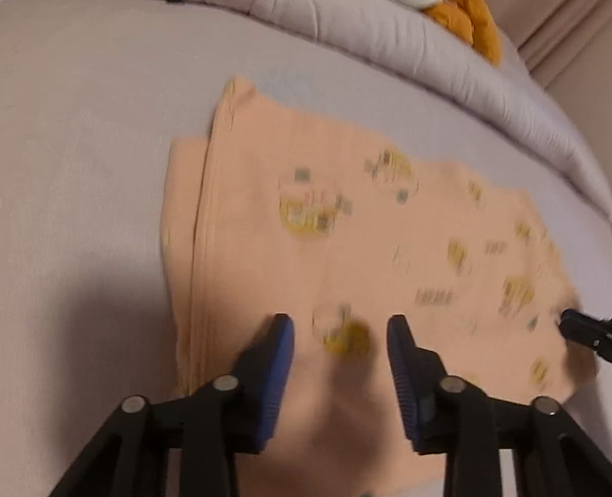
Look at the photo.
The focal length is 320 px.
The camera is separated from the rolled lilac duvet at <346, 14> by 0.302 meters.
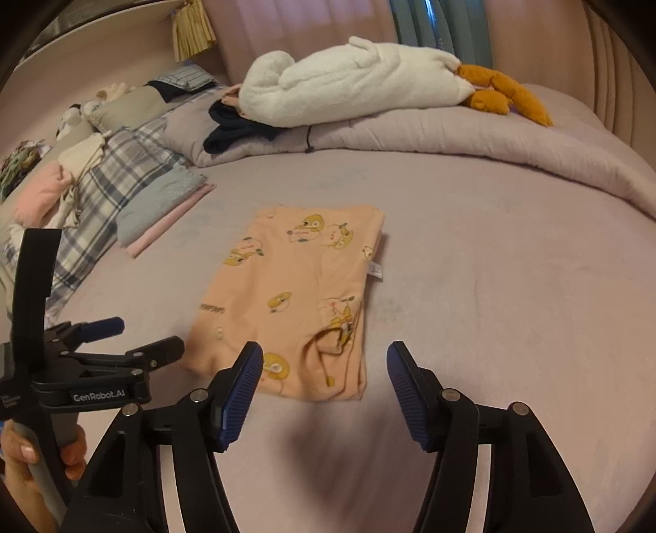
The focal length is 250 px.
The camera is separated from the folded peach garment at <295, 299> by 0.223 meters.
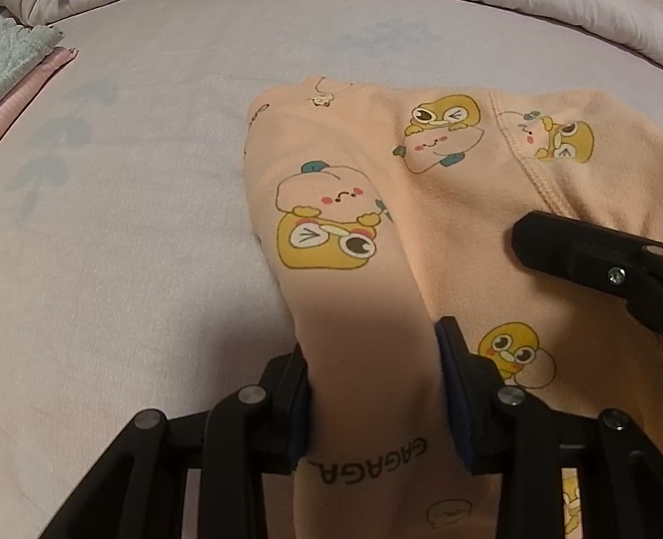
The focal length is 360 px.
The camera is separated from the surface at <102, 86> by 0.225 meters.
